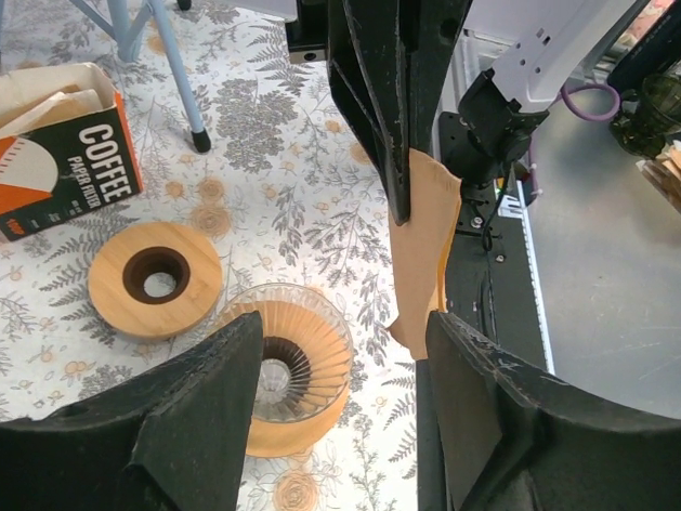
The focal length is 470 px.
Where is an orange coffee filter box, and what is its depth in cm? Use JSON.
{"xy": [26, 132], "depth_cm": 36.5}
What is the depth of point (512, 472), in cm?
7.2
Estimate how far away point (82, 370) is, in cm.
41.3
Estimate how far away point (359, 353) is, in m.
0.48
